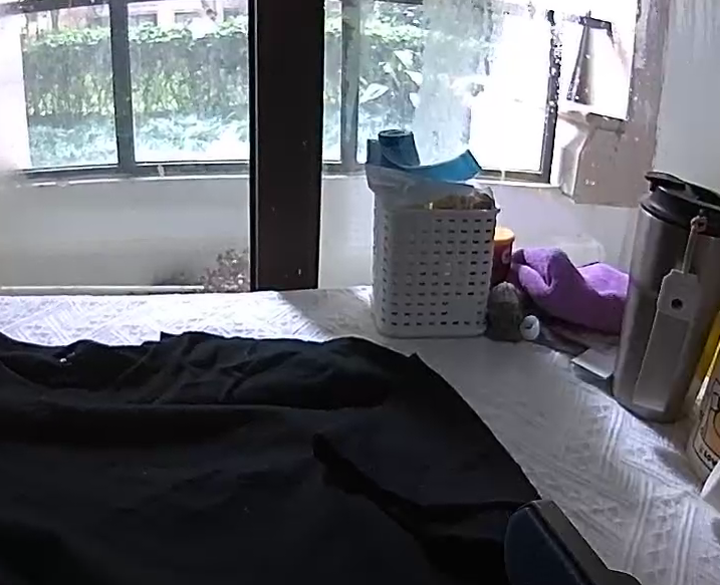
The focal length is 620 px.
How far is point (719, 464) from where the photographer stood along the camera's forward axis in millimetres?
324

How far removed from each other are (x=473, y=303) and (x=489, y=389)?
9.0 cm

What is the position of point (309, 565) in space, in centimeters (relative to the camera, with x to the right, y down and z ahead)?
(-2.1, 13.0, 27.4)

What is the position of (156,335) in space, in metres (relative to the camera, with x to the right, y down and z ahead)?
(-0.172, 0.036, 0.504)

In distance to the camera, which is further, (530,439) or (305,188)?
(305,188)

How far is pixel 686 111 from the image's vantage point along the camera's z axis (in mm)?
687

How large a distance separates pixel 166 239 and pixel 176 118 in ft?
0.452

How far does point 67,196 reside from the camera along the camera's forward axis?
2.027 feet

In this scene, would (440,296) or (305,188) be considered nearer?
(440,296)

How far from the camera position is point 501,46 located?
0.610 m

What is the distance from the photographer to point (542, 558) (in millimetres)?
97

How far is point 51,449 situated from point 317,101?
398mm

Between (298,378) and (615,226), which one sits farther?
(615,226)

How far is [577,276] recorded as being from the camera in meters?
0.504

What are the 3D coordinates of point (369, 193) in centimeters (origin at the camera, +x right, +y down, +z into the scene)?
(1.1, -10.5, 64.9)

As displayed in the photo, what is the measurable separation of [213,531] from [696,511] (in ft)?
0.956

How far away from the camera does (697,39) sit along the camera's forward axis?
642mm

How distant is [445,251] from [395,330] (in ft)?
0.261

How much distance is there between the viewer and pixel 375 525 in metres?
0.293

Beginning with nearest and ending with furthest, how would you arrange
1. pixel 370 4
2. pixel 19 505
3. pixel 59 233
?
pixel 19 505, pixel 370 4, pixel 59 233

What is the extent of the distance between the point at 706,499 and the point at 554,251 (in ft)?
0.835

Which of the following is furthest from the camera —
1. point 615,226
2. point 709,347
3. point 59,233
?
point 615,226

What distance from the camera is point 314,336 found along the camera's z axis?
51.6 centimetres
